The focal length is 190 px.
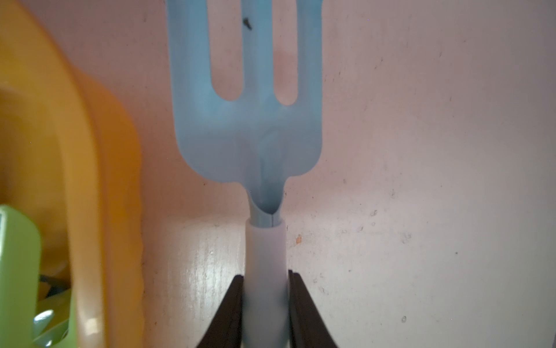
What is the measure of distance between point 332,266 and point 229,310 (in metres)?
0.107

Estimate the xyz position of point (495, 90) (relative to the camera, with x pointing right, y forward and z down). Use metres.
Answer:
(0.192, 0.166, -0.066)

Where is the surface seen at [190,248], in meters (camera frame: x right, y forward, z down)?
(-0.052, 0.128, 0.046)

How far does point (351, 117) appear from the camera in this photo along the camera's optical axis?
0.142m

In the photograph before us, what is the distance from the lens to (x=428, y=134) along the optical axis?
0.157m

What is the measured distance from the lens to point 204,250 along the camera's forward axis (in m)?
0.130

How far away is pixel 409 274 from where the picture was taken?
170 millimetres

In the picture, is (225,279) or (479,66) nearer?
(225,279)

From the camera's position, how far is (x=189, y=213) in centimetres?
12.5

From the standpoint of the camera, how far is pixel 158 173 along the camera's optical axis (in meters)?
0.118

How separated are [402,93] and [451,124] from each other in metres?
0.054

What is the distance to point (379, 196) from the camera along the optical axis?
0.154m

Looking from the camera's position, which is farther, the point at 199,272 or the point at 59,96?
the point at 199,272

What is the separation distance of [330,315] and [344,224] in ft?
0.236

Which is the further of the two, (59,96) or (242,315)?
(242,315)

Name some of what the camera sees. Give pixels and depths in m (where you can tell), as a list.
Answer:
- pale blue hand rake [249, 135]
- storage box [90, 180]: 0.058 m

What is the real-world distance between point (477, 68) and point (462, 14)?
0.135 ft

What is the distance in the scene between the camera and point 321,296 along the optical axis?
6.08 inches
